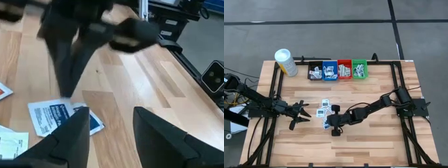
(1) So is the point at (209, 56) further from the camera than 1500 mm, would you say? (Y/N)
Solution: Y.
(2) is the white-and-blue packet located at (51, 117) nearer to camera compared to the point at (218, 70)
(Y/N)
Solution: Y.
(3) Which one's further back, the point at (168, 159) or the point at (130, 46)?
Solution: The point at (130, 46).
(4) Hey, which is nearer the camera, the point at (141, 148) or the point at (121, 114)?
Solution: The point at (141, 148).
(5) Less than 6700 mm from the camera: is that where the point at (211, 56) is? (Y/N)
Solution: Y.
